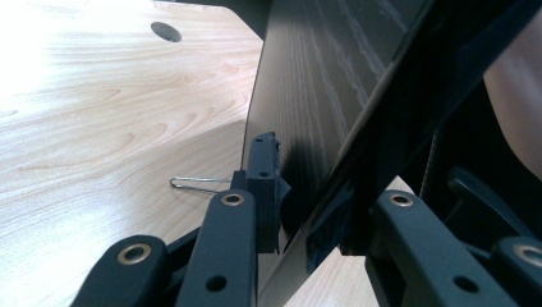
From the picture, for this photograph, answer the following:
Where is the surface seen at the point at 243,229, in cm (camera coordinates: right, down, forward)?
(-0.6, 1.8, 6.5)

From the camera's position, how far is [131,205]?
0.248 meters

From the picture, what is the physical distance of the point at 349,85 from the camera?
2.43 inches

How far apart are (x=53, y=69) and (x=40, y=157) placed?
11.5 cm

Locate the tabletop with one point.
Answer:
(96,128)

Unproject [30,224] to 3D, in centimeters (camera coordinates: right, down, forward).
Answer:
(-17.6, 5.2, 20.1)

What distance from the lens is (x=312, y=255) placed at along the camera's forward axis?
3.27 inches

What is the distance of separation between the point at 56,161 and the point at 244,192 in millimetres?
236

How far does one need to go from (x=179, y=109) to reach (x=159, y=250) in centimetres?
31.9

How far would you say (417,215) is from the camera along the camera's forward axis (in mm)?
70

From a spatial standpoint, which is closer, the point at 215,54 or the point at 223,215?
the point at 223,215

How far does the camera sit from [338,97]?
0.067 metres

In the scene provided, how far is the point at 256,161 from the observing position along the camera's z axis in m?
0.094

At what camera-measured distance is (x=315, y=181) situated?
73 mm

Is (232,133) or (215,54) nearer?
(232,133)

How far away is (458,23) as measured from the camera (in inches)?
1.67

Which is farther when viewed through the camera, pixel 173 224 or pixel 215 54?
pixel 215 54

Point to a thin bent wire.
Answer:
(197, 184)

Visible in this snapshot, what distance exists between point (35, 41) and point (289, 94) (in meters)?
0.325
